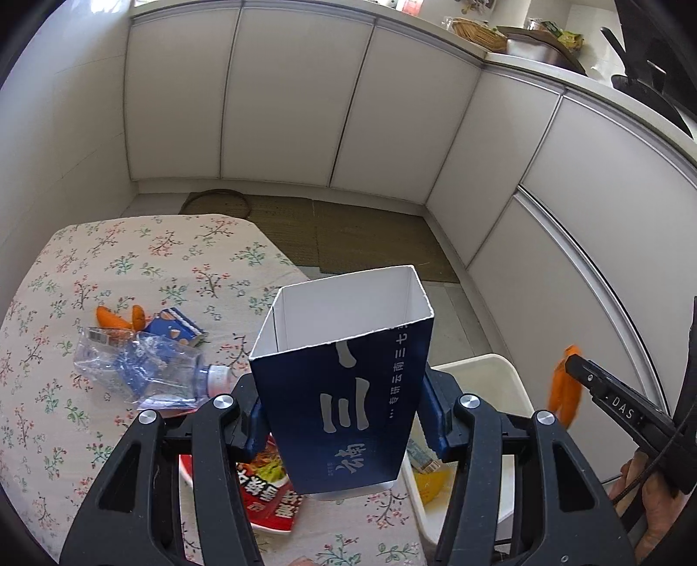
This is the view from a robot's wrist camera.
From the camera, how far is the surface at (x=350, y=463)? I need it in cm. Digits only.
10.0
From the camera, how far is the surface at (x=381, y=254)? I need it in cm. Digits only.
87.0
From the camera, how far is the surface at (x=434, y=363)? I need it in cm. Digits only.
63.0
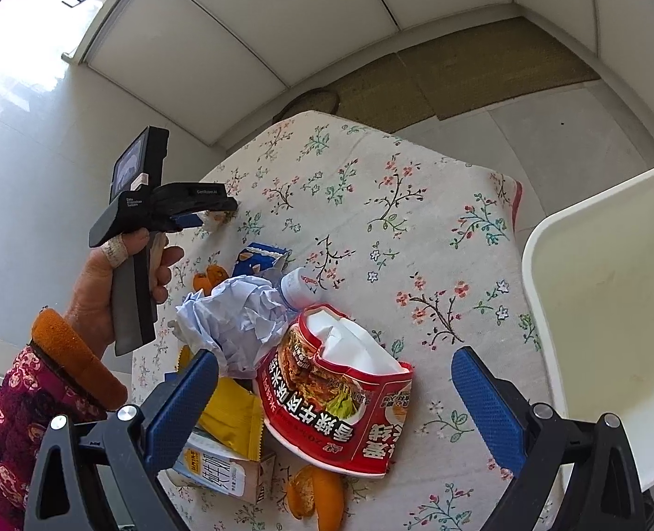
From the camera, how far is the surface at (x=406, y=502)? I need it in cm. Digits only.
14.7
From the camera, how far is the surface at (x=532, y=466)? I need it in cm. Digits only.
4.1
From the camera, how far is the surface at (x=362, y=277)? I need it in cm. Digits only.
23.0
